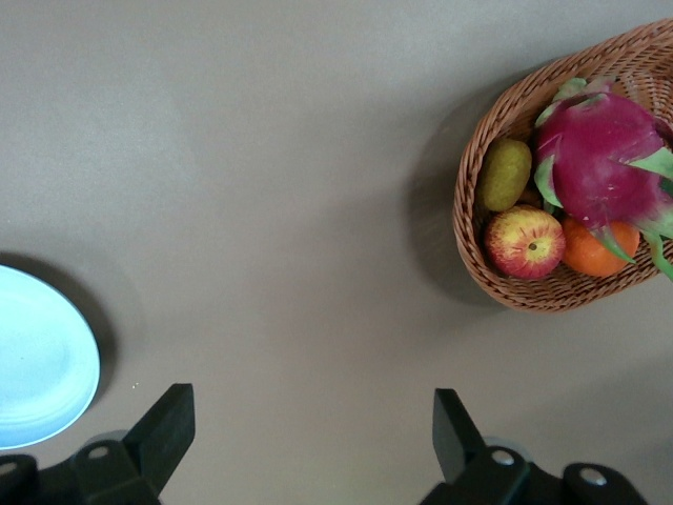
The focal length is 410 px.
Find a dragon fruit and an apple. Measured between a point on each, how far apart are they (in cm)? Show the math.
Dragon fruit: at (604, 162), depth ≈ 33.4 cm
Apple: at (524, 241), depth ≈ 37.5 cm
Gap across the image ≈ 8.0 cm
Depth gap = 37.5 - 33.4 = 4.1 cm
Distance = sqrt(gap across the image^2 + depth gap^2) = sqrt(8.0^2 + 4.1^2) = 9.0 cm
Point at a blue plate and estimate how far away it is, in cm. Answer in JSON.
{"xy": [49, 362], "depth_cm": 40.8}
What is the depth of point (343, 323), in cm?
45.9
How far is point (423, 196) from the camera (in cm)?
43.1
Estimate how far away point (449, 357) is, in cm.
49.6
